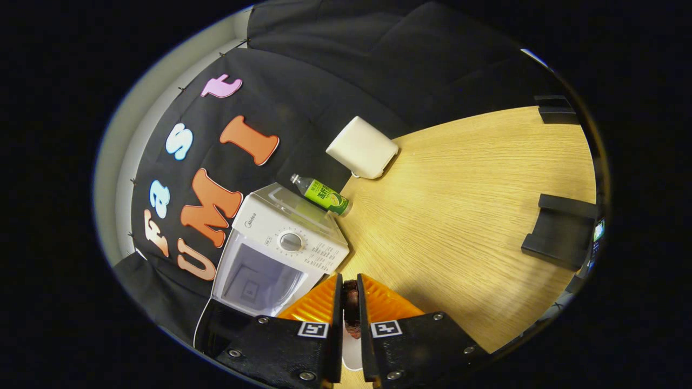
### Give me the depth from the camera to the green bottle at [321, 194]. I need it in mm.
474 mm

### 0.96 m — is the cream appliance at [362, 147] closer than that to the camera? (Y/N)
Y

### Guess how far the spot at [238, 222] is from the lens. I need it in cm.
25.9 cm

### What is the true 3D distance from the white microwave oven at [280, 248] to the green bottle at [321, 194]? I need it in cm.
22.7 cm

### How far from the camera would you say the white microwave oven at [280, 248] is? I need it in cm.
28.6 cm

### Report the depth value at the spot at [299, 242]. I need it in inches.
11.3 in

